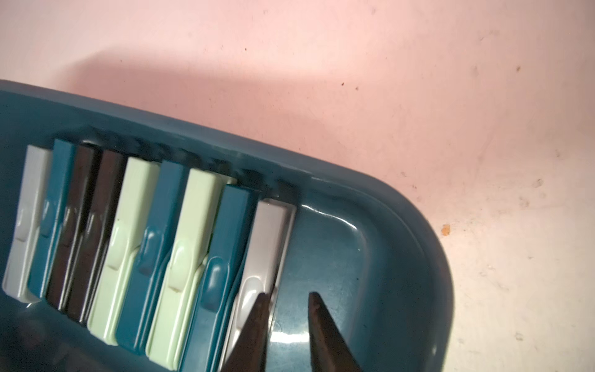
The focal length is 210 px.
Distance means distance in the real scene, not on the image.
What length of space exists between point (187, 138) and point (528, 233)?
0.750 ft

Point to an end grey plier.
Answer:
(267,245)

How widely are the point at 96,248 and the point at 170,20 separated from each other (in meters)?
0.21

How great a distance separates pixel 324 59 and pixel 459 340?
220 millimetres

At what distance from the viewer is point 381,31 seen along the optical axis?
0.16m

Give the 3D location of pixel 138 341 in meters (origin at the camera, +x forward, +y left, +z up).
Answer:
(0.155, 0.112, -0.108)

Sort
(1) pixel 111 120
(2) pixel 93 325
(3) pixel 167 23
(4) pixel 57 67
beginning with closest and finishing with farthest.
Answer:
1. (1) pixel 111 120
2. (2) pixel 93 325
3. (3) pixel 167 23
4. (4) pixel 57 67

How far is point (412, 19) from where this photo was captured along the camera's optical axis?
0.526 ft

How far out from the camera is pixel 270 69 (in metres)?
0.18

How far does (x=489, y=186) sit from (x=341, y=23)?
6.26 inches

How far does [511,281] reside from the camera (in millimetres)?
140

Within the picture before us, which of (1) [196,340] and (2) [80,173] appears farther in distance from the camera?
(2) [80,173]

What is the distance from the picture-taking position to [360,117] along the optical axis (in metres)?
0.16

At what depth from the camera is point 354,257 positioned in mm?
161

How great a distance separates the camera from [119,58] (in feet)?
0.71

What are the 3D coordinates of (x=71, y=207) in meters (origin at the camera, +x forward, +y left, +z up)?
(0.179, 0.188, -0.017)

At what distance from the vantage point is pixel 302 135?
17.3cm

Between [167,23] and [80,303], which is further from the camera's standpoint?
[167,23]
